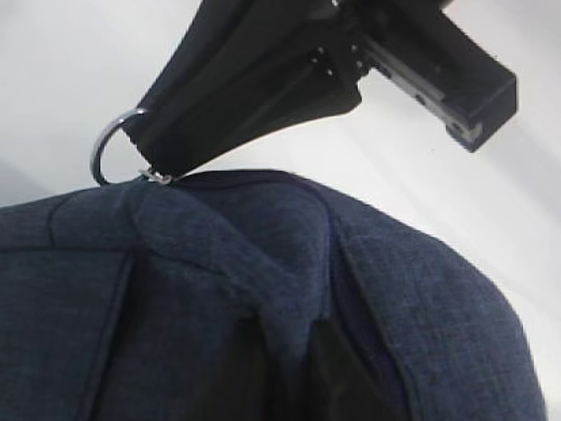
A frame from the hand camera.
I want to know how far the spot at (x=273, y=2) is from the camera. (in centimetres) A rough figure will do. Tell me briefly.
The spot at (x=273, y=2) sits 20 cm from the camera.
Please verify whether the lens is less than 9 cm from the spot at (x=491, y=84). True or false?
false
How far from the camera would you say the spot at (x=316, y=144) is, in centimetres? A rough figure will do. Tell me briefly.
Measured from the camera, the spot at (x=316, y=144) is 45 cm away.
